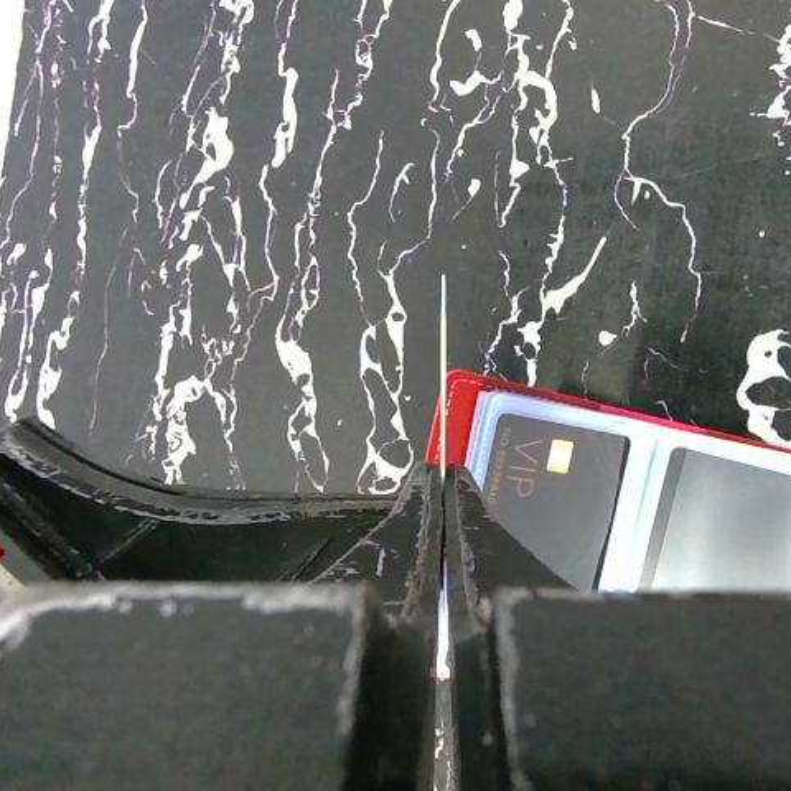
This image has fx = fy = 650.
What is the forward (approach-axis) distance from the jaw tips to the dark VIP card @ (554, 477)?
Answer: roughly 44 mm
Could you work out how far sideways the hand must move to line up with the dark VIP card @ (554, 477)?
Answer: right: 37 mm
